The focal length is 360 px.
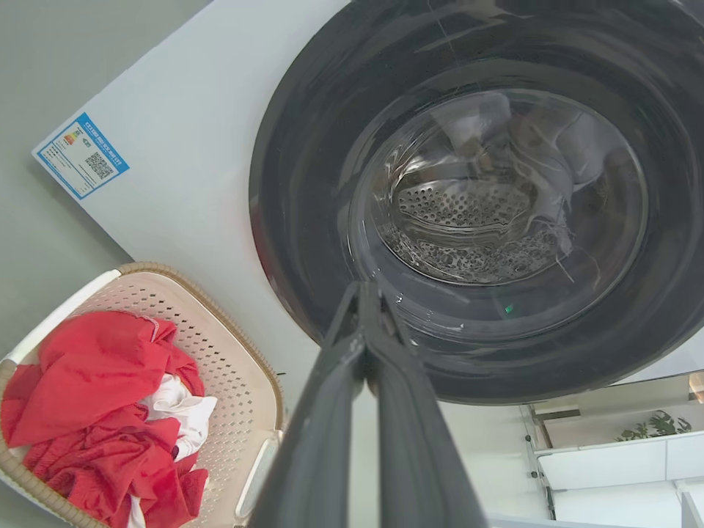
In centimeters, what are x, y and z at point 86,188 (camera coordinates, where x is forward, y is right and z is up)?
(45.8, -33.5, 9.6)

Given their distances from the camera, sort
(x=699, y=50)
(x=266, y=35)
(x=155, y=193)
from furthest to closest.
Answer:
(x=155, y=193)
(x=266, y=35)
(x=699, y=50)

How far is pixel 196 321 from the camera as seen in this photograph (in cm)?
46.3

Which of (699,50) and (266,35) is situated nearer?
(699,50)

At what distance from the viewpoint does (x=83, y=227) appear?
50.1 centimetres

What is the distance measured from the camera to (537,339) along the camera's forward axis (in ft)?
1.461

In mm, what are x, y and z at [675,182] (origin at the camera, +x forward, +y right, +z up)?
(289, 273, 69)

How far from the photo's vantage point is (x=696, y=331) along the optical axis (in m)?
0.345

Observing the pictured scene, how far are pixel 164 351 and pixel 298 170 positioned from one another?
270mm

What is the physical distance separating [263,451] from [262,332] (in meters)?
0.165

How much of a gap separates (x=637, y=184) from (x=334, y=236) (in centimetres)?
29.8

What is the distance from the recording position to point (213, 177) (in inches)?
16.13

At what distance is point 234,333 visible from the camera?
46.8 cm

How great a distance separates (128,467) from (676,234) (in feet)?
1.882

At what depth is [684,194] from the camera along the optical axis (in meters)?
0.290

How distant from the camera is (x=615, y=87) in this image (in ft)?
0.877

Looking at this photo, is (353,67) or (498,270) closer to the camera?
(353,67)

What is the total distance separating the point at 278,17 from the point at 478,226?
29.3cm

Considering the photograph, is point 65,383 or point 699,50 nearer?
point 699,50

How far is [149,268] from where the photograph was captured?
39.6cm

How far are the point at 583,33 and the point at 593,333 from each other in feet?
1.039

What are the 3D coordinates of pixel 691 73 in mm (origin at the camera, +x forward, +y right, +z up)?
(243, 244, 138)

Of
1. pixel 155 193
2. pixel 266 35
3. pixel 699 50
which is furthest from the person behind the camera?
pixel 155 193
